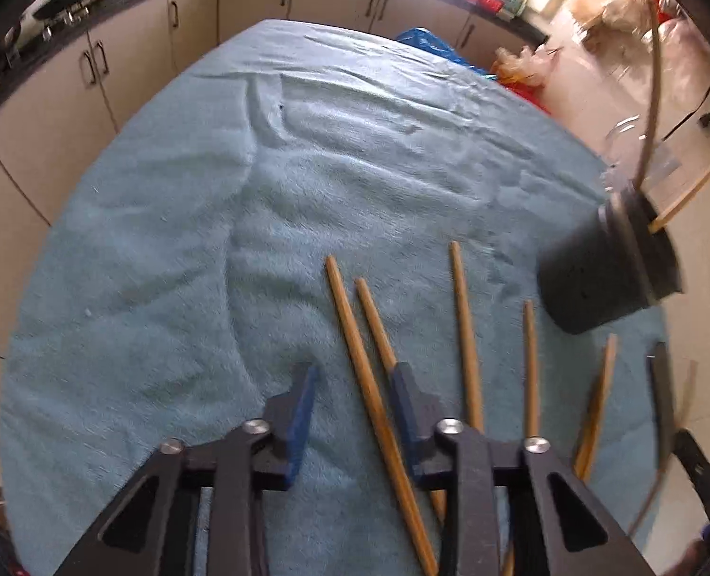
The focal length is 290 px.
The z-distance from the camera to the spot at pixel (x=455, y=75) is 0.31 meters.
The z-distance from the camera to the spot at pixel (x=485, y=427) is 0.14 meters.
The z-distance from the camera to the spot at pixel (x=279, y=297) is 0.14 meters.
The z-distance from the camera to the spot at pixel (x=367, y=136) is 0.20 meters.
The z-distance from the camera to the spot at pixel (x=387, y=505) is 0.11 meters.
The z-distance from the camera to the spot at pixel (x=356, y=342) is 0.13 meters.
